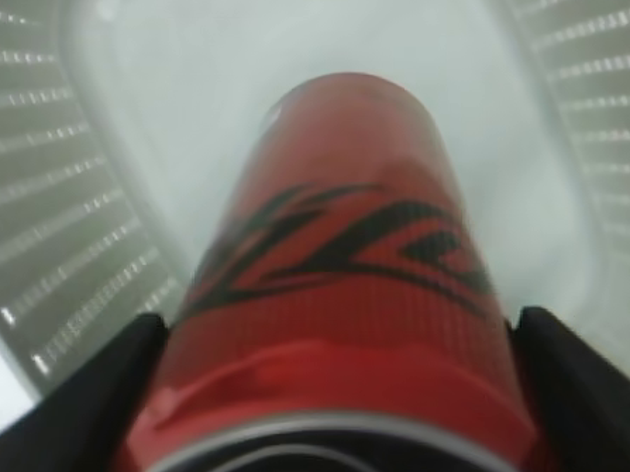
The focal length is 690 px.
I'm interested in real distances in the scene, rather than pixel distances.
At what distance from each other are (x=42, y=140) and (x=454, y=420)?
14.9cm

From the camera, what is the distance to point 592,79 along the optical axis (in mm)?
191

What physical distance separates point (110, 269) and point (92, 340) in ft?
0.10

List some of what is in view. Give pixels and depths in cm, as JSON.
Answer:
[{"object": "cola can", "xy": [340, 264], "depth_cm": 8.6}]

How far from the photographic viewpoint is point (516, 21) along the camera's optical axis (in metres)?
0.21

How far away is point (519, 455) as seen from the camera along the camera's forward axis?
0.239ft

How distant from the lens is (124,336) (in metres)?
0.11

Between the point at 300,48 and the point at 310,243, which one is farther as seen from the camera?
the point at 300,48

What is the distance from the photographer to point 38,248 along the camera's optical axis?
16.1 centimetres

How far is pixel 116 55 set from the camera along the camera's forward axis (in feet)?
0.68

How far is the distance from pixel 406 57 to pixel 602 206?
0.254 ft

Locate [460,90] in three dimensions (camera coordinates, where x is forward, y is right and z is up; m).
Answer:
(0.212, 0.045, 0.045)

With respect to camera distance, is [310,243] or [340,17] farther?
[340,17]

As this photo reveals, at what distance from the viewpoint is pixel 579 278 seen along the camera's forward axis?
22.6cm

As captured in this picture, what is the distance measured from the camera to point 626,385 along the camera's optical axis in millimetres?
91

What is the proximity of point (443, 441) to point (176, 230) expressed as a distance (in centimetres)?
16.3

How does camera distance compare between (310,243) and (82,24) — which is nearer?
(310,243)

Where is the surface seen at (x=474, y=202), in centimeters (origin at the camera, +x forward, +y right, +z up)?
(21.9, 5.1, 1.1)
